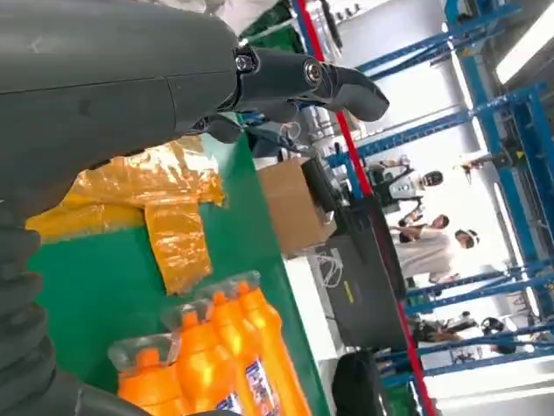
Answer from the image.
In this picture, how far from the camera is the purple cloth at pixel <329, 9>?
not in the image
Distance of the spot at pixel <204, 397> from the lens?
0.390 m
In terms of depth, which comes first from the camera: the spot at pixel <102, 362> or the bottles at pixel <214, 356>?
the spot at pixel <102, 362>
Depth of the spot at pixel <227, 366> from the viewer?
0.438 m
